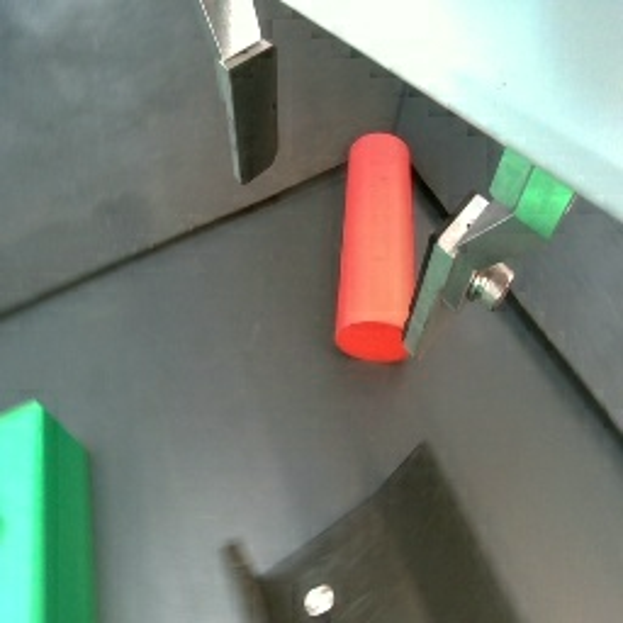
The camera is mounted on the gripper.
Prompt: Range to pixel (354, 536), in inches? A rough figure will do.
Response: 8 in

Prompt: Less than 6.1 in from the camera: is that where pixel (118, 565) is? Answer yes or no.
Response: no

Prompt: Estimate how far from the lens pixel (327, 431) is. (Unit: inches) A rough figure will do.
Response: 10 in

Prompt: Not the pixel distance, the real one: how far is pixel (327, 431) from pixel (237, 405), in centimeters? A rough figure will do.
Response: 6 cm

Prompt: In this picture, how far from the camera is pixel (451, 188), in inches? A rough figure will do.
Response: 12 in

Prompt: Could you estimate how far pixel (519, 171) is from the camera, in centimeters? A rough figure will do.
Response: 9 cm

